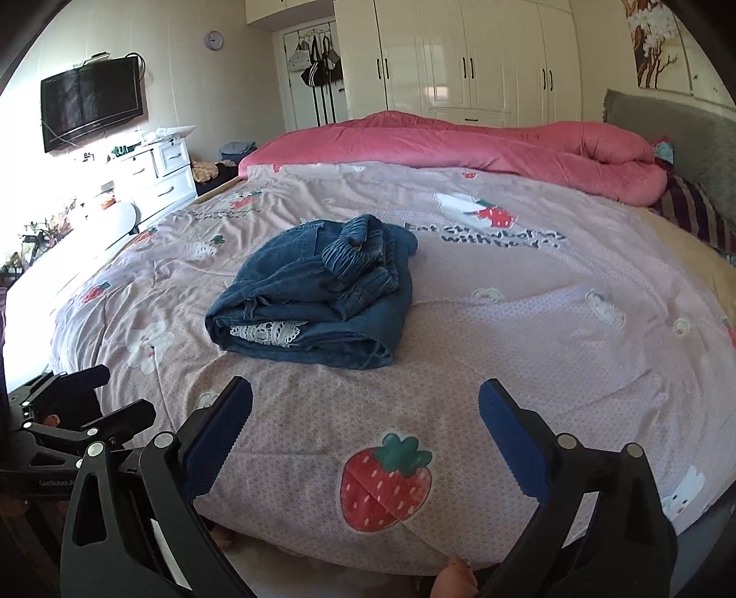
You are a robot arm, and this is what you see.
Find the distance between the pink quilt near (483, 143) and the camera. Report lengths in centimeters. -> About 63.5 cm
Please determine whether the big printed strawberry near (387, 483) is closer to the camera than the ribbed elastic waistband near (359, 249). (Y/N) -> Y
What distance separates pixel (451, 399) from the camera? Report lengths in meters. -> About 0.182 m
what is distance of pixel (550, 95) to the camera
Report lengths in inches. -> About 65.6 in
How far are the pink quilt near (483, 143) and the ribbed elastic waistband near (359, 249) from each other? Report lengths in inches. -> About 25.2 in
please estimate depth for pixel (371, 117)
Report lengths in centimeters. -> About 134.8 cm
